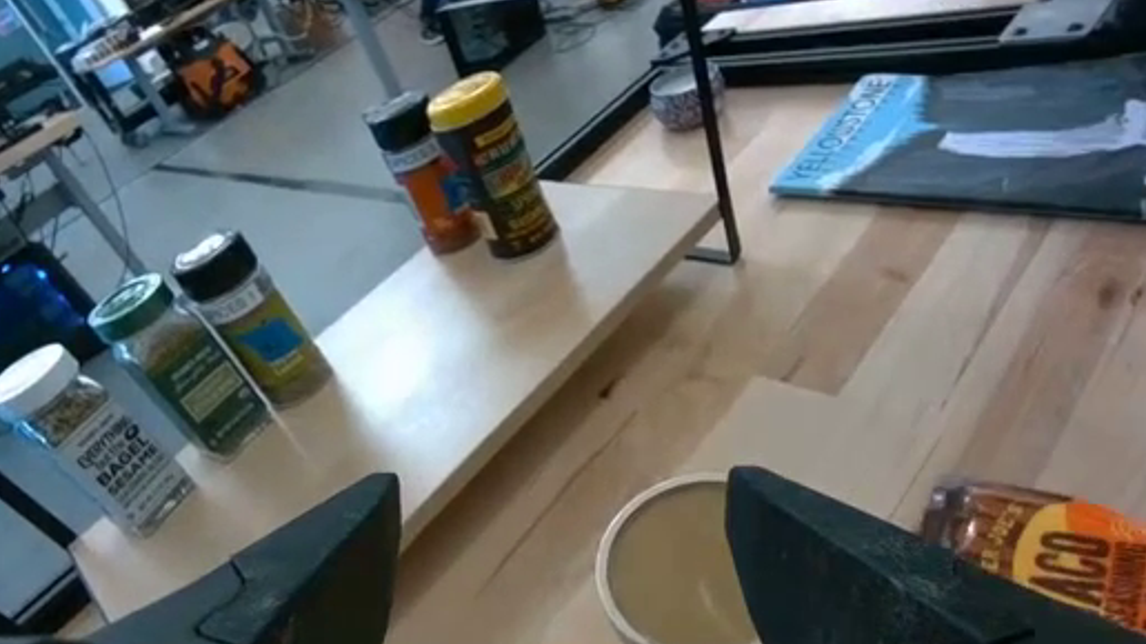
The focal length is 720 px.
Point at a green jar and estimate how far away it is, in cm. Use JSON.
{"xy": [178, 360], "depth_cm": 39.5}
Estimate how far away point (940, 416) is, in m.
0.325
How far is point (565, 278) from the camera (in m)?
0.441
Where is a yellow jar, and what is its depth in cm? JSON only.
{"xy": [500, 161], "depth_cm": 44.0}
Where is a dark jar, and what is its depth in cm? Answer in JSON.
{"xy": [254, 316], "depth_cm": 40.8}
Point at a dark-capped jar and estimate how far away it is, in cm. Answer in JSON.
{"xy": [418, 169], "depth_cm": 48.5}
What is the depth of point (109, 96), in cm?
550.4
